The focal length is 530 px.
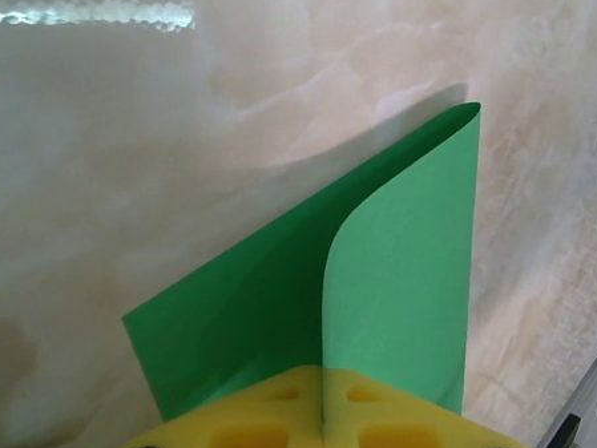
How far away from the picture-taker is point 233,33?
7.2cm

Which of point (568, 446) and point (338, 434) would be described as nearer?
point (338, 434)

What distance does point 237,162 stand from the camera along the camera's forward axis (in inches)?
3.21

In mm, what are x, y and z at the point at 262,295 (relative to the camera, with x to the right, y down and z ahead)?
(-6, 13, 97)

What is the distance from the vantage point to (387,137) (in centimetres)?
10.9

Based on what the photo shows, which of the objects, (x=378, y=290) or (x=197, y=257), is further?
(x=378, y=290)

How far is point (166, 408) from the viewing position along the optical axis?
0.294ft

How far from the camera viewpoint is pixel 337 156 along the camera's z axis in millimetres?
99

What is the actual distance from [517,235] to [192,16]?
16.5 cm

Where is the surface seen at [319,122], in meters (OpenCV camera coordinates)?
(0.004, -0.018, 0.092)

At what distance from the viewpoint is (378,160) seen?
109mm

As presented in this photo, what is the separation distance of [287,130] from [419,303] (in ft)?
0.235

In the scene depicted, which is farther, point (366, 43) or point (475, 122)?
point (475, 122)

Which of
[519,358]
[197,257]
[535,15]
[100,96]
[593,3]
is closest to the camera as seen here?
[100,96]

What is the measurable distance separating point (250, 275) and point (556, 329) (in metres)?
0.278

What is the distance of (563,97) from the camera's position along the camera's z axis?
0.181m

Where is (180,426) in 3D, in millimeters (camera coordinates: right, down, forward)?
(-16, 27, 72)

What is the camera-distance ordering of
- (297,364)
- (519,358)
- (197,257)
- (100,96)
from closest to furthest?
(100,96), (197,257), (297,364), (519,358)

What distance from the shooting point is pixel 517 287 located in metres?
0.220

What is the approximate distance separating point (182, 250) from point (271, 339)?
0.107 ft

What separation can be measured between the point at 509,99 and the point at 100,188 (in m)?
0.122

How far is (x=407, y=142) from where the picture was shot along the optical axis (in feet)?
0.377

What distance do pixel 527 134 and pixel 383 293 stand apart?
84 mm
